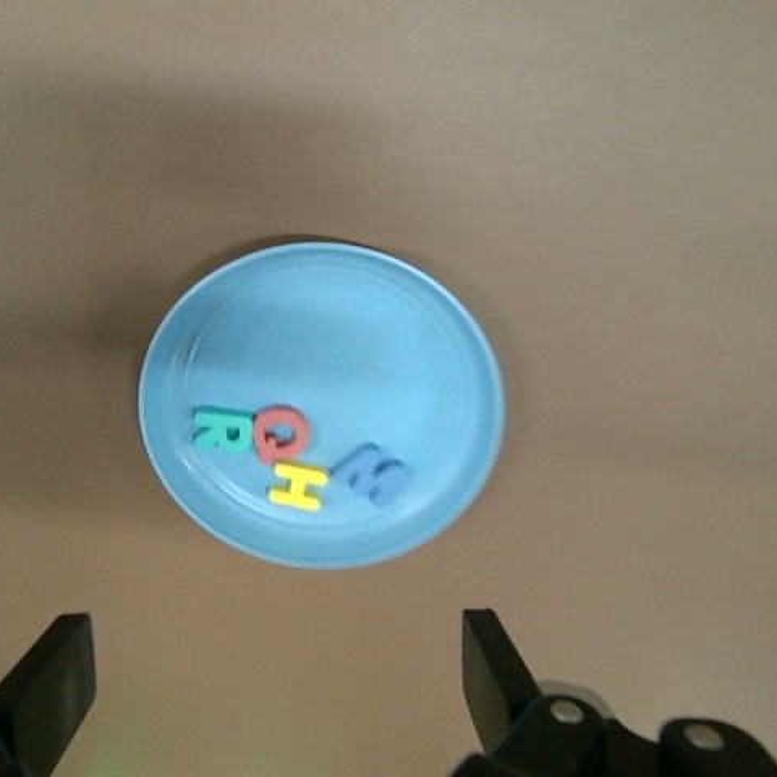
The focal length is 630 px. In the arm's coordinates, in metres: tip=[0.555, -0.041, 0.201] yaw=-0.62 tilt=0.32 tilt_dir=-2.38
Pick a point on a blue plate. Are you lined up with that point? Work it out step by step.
Blue plate: pixel (334, 332)
Spot straight below the gripper: (318, 348)
Offset right in the image ≈ 0.009 m
Offset up in the image ≈ 0.010 m
Image right, in the arm's axes = (cos(yaw), sin(yaw)) = (cos(-0.62), sin(-0.62)) = (0.814, -0.581)
Image up, in the arm's axes = (-sin(yaw), cos(yaw)) = (0.581, 0.814)
Move = offset right × image right + offset up × image up = 0.009 × (0.814, -0.581) + 0.010 × (0.581, 0.814) = (0.013, 0.003) m
Target = tip + move = (0.555, -0.041) + (0.013, 0.003) = (0.568, -0.038) m
Distance to move = √(0.013² + 0.003²) = 0.013 m
Lined up (within 0.02 m)? 0.013 < 0.02, so yes
